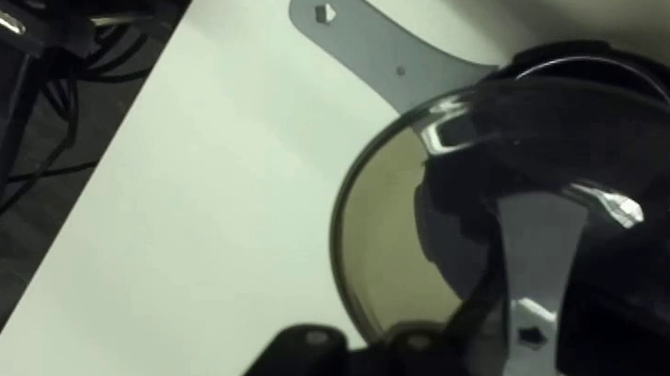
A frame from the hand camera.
**How far away from the viewer does the surface at (564, 37) sit (m)? Tell me briefly.**
Roughly 0.299 metres from the viewpoint.

**Guess how far the surface at (32, 253) is from the lens. Report lengths in m. Tell me briefly.**
About 1.570 metres from the camera.

**Range to the surface at (154, 219) (m)? Tell me briefly.**
About 0.407 metres.

**distance from the surface at (161, 104) to the surface at (203, 219) (m)? Tell me briefly.**
Best guess: 0.067 metres.

